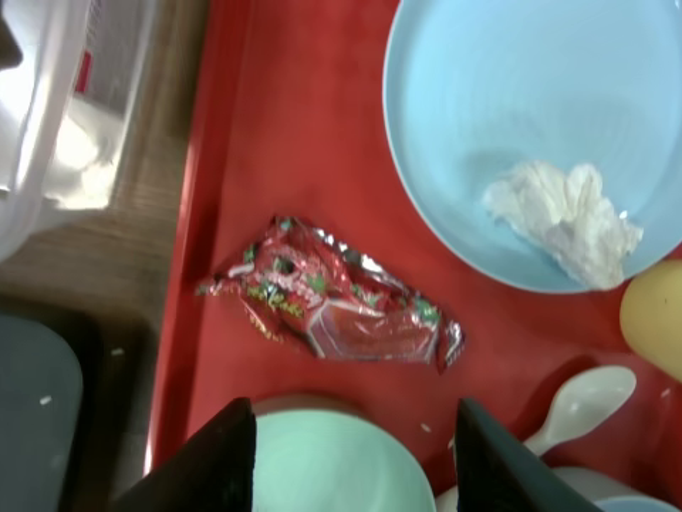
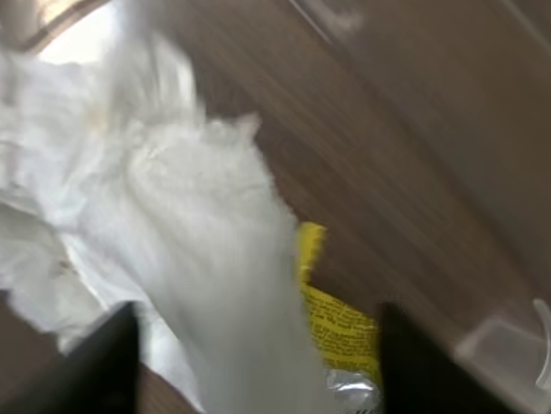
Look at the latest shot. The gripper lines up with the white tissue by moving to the left.
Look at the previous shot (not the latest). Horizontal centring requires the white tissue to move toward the left.
